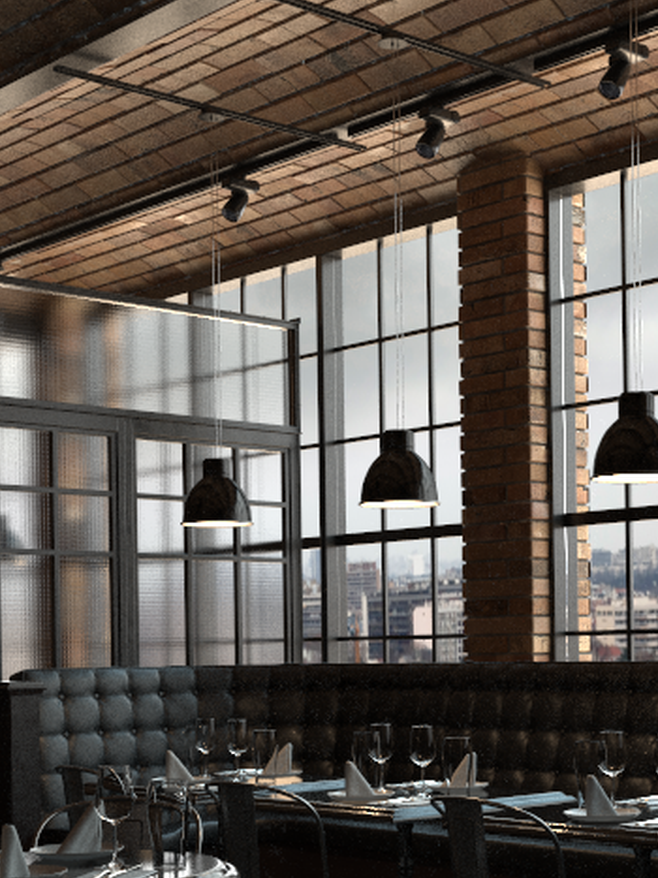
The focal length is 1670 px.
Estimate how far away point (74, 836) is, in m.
4.16
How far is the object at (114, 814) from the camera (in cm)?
397.4
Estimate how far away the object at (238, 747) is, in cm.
658.1
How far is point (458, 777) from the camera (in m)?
5.98
